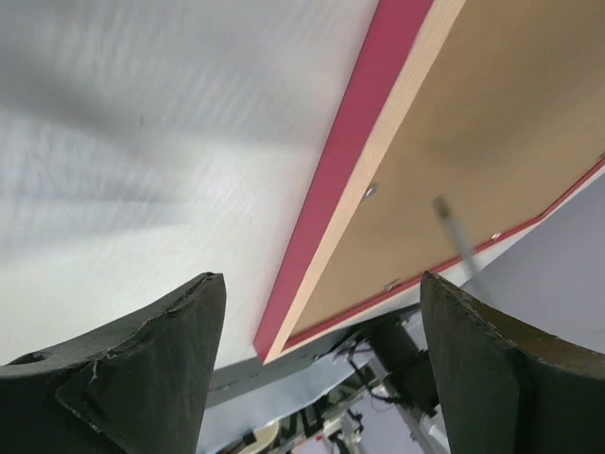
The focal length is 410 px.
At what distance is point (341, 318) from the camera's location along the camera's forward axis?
15.83 inches

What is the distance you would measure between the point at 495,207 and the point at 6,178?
398 mm

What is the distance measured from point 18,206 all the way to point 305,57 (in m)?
0.098

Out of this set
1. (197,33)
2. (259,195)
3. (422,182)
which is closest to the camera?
(197,33)

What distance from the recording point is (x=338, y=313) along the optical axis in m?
0.394

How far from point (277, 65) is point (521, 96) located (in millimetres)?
171

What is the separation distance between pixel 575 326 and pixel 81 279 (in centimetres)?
79.8

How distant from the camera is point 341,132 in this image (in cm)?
17.0

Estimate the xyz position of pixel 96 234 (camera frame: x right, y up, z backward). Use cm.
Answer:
(-7.3, -0.3, -15.0)

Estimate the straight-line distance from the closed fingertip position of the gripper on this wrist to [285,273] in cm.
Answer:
11.1

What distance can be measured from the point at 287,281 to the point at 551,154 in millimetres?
276

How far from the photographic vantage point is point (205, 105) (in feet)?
0.422

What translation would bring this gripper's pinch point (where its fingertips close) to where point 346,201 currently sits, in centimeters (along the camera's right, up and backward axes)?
(1.4, 3.2, -4.5)

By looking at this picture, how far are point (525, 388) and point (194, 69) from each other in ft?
0.363

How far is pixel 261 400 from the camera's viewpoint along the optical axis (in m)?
0.628

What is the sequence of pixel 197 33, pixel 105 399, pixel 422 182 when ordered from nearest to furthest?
pixel 105 399, pixel 197 33, pixel 422 182

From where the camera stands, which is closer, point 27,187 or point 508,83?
point 27,187

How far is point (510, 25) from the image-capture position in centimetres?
17.0

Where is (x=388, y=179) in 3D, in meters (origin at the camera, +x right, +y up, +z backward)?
(0.047, 0.026, -0.222)

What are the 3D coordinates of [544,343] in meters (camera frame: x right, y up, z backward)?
(0.049, -0.024, -0.079)

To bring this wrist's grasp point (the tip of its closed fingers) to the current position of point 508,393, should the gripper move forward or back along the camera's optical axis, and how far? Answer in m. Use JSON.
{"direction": "back", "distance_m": 0.074}

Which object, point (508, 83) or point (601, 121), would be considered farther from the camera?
point (601, 121)

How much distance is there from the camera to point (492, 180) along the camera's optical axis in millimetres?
324

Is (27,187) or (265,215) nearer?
(27,187)

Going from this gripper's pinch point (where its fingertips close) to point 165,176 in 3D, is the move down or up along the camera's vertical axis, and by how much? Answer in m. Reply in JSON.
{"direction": "up", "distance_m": 0.037}

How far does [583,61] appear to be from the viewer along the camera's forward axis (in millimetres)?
237

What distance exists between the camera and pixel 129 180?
0.138m
